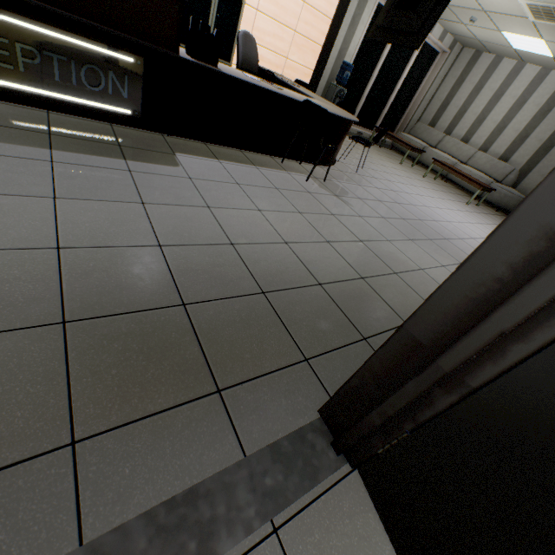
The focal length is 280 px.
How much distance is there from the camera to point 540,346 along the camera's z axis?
0.63 m

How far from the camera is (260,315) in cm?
160

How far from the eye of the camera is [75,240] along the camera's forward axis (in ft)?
4.98

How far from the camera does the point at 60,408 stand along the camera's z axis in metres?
0.94

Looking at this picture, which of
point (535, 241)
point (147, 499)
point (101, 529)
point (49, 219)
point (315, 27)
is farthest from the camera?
point (315, 27)

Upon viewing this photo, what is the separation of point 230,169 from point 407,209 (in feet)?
9.97

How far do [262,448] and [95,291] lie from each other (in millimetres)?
1034

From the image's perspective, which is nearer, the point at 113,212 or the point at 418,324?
the point at 418,324

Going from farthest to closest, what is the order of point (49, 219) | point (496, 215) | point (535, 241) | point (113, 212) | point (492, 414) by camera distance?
point (496, 215)
point (113, 212)
point (49, 219)
point (492, 414)
point (535, 241)

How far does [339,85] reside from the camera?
23.6ft

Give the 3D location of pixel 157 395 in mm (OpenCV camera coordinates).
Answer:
(-467, 460, 1078)

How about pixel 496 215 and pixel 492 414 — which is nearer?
pixel 492 414

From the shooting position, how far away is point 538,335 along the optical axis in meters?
0.63

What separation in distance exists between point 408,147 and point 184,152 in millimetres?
7279

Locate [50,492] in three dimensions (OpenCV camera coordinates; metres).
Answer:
(-0.64, 0.61, 0.79)

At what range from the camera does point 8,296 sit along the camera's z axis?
1160mm

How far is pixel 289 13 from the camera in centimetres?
589

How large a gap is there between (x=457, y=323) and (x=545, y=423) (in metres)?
0.27

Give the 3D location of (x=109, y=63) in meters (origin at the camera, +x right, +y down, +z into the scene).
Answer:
(-1.53, -1.95, 2.54)

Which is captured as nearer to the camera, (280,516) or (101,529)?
(101,529)

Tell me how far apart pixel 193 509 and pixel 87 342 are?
0.74 metres

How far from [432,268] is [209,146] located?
299 cm

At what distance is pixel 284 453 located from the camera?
1.08m
